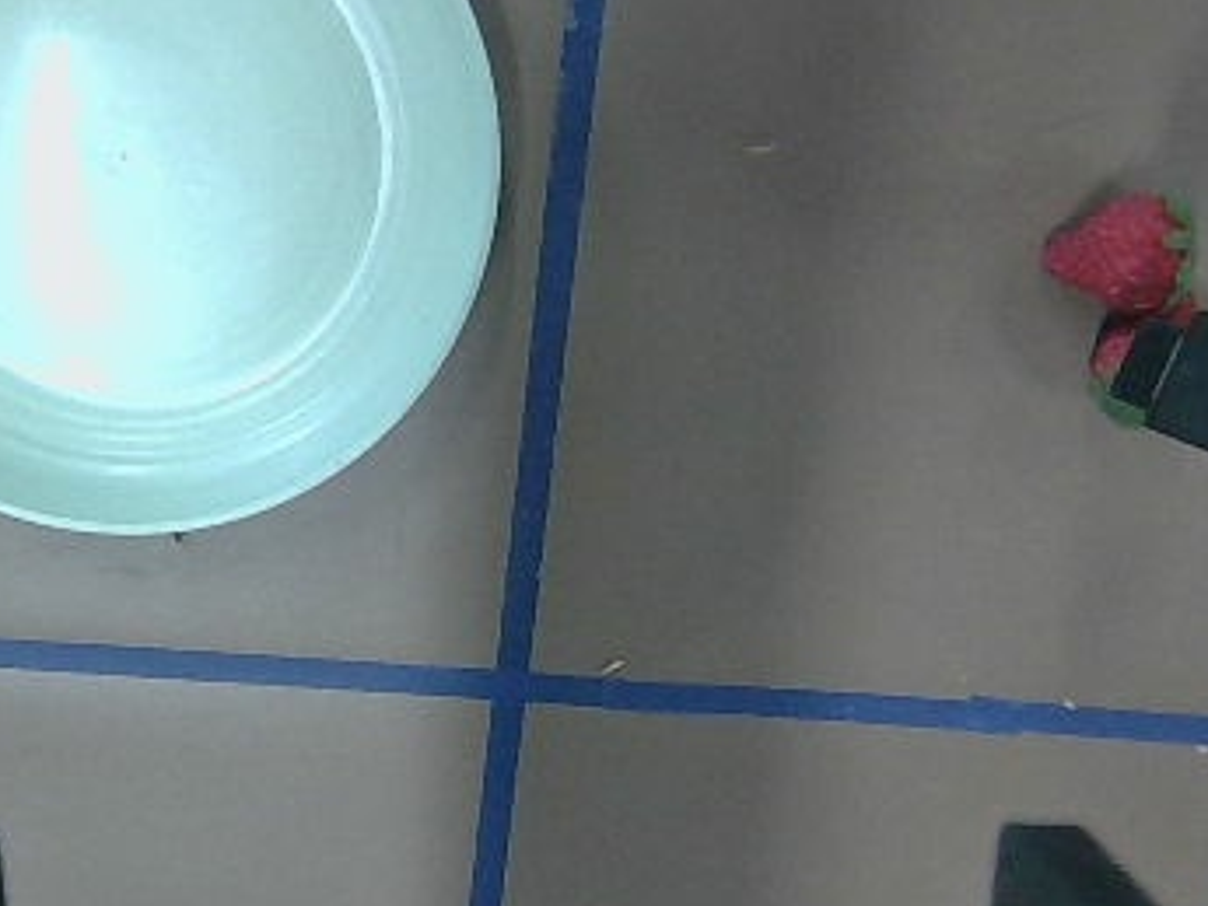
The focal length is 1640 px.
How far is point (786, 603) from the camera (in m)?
0.48
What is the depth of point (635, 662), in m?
0.48
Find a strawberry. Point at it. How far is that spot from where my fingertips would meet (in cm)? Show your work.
Where the fingertips would meet: pixel (495, 861), depth ≈ 15.9 cm
Strawberry: pixel (1125, 257), depth ≈ 41.4 cm
Ahead = object depth - fingertip depth = 41.4 - 15.9 = 25.5 cm
Right of the fingertips ≈ 17.8 cm
Down from the fingertips ≈ -9.1 cm
Distance = sqrt(ahead^2 + right^2 + down^2) = sqrt(25.5^2 + 17.8^2 + (-9.1)^2) = 32.4 cm
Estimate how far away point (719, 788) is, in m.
0.50
